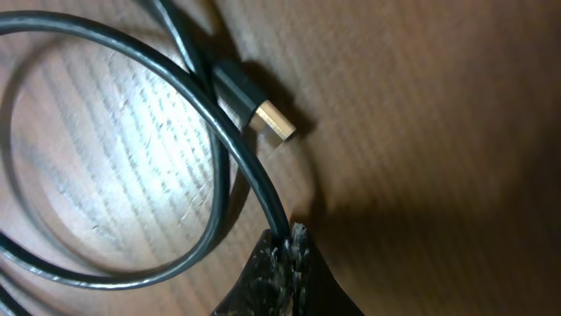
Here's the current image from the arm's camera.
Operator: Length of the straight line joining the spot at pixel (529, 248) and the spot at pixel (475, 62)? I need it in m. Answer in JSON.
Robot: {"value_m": 0.061}
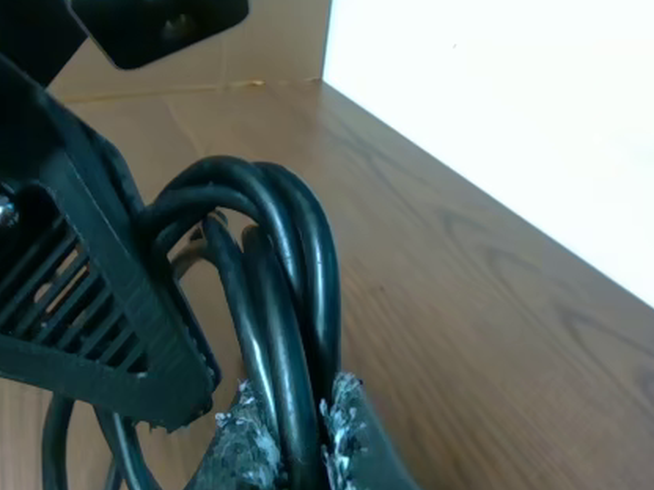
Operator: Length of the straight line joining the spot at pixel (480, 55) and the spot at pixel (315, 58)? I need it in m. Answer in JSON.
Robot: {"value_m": 0.415}
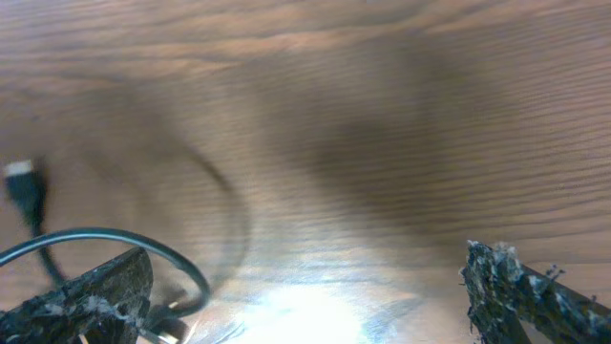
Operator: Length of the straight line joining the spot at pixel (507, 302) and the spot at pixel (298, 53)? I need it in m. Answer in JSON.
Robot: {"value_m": 0.211}
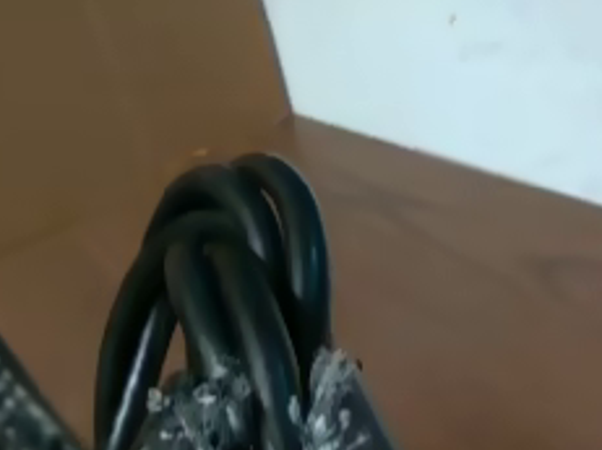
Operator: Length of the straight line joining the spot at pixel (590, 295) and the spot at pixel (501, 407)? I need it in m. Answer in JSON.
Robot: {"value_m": 0.136}
